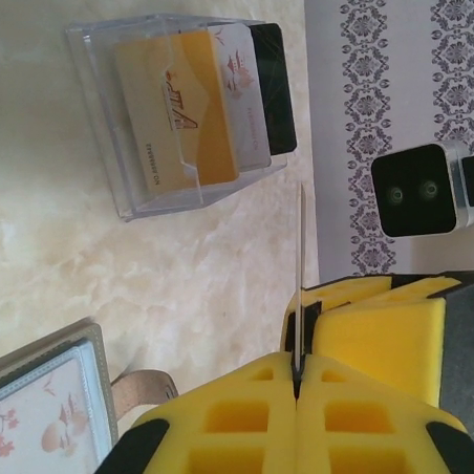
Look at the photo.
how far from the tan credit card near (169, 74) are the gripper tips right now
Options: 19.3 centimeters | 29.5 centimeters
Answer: 19.3 centimeters
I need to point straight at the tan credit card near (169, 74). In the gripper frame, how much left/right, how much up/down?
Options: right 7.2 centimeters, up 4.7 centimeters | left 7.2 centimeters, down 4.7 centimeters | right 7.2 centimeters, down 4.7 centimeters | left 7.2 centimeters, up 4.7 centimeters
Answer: left 7.2 centimeters, up 4.7 centimeters
